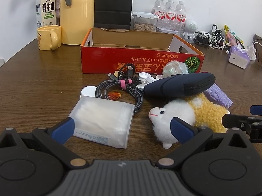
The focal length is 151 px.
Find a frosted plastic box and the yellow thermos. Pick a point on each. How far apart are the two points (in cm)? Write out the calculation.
Frosted plastic box: pixel (103, 124), depth ≈ 18.8 cm
Yellow thermos: pixel (76, 7), depth ≈ 48.4 cm
Difference across the image ≈ 35.4 cm
Depth difference = 48.4 − 18.8 = 29.6 cm
Distance = √(difference across the image² + depth difference²) = √(35.4² + 29.6²) = 46.1 cm
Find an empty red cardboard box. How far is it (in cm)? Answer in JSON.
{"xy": [140, 60], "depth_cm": 36.0}
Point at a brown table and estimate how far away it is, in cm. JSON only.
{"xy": [33, 88], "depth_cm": 29.8}
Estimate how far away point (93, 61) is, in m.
0.351
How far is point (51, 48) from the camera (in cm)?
48.0
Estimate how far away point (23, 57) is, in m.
0.437
